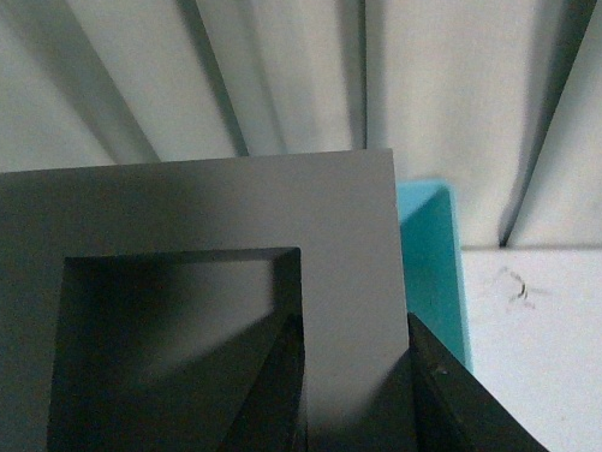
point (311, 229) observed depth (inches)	3.7
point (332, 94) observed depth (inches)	11.0
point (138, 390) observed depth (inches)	4.0
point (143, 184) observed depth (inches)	3.8
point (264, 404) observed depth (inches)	2.9
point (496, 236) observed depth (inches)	15.7
